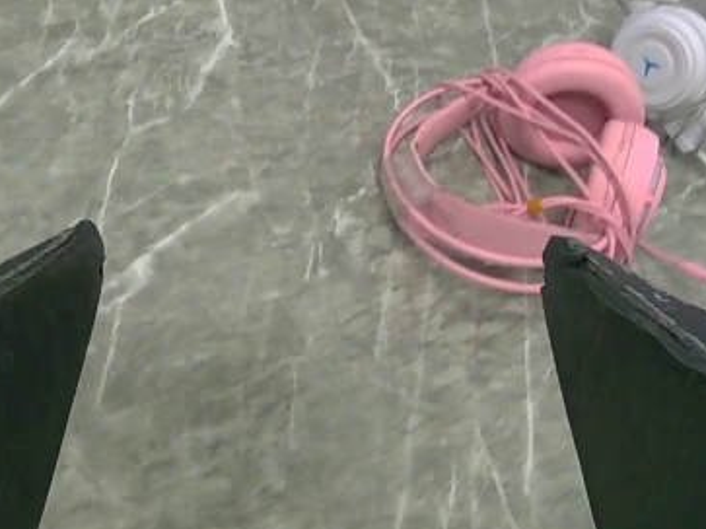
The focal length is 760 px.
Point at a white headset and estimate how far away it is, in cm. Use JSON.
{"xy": [677, 57], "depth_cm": 63.8}
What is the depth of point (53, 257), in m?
0.126
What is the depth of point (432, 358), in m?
0.477
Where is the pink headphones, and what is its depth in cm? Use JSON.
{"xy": [522, 174], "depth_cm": 59.9}
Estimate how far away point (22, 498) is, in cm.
11.6
